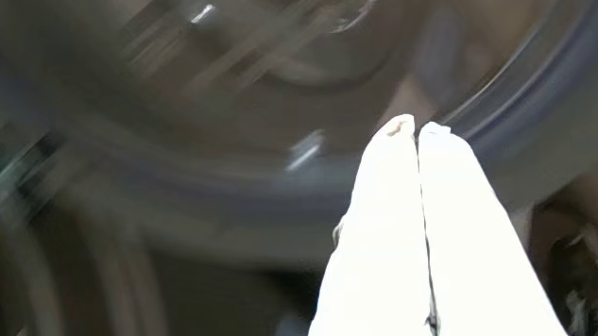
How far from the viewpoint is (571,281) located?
1.190 m

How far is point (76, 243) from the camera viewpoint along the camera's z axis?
521 millimetres

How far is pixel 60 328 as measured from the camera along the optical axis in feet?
1.616

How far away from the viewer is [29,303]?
0.492 metres

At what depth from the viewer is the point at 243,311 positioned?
59.6cm
